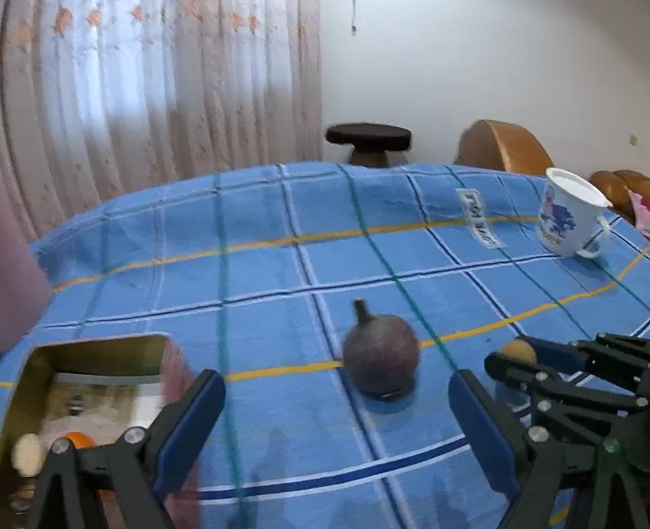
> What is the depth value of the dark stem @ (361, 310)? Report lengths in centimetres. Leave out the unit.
17.1
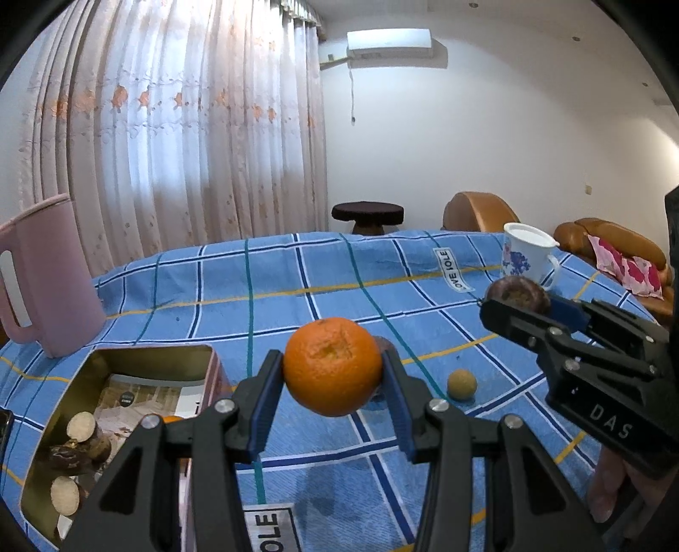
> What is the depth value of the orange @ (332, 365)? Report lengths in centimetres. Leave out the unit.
10.1
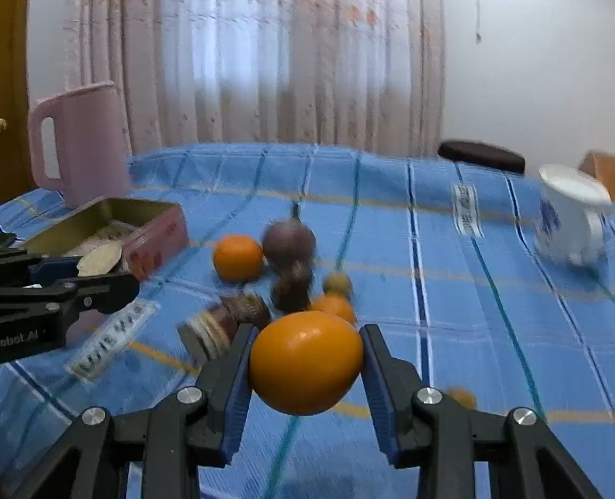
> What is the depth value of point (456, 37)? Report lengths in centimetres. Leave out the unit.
195.5
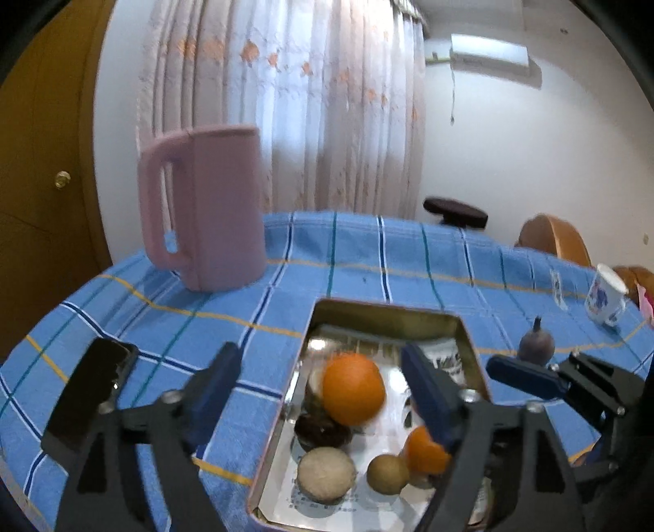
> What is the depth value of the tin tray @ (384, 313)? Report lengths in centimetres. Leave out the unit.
23.7
